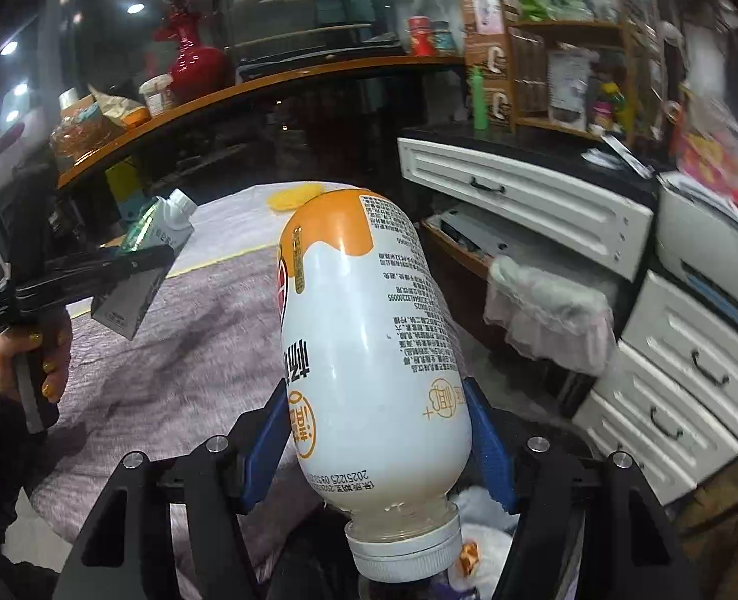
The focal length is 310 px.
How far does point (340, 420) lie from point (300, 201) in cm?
48.1

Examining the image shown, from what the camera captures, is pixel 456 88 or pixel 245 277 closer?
pixel 245 277

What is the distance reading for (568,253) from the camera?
2.243 ft

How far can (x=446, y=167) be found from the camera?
0.789 meters

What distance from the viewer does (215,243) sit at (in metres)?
0.483

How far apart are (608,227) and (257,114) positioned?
232.0 centimetres

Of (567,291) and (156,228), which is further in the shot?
(567,291)

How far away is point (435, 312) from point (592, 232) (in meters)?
0.561

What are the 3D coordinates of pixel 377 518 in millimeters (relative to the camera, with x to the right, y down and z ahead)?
(2, 68, 79)

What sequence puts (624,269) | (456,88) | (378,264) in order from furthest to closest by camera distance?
(456,88), (624,269), (378,264)

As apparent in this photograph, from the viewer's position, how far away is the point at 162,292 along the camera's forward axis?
38.8 centimetres

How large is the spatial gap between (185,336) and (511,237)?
0.863m

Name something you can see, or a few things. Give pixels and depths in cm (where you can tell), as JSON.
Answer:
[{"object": "bag-lined bin", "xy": [548, 311], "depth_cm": 62.0}, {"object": "dark bin", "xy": [427, 583]}, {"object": "curved wooden shelf", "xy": [225, 93], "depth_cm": 62.4}]

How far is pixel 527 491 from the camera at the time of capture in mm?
60

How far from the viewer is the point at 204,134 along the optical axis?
1652mm

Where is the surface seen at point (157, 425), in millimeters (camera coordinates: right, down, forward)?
(-185, 108, 208)

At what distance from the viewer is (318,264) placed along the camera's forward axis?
11.0 cm

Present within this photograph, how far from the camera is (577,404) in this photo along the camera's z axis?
68.0 cm
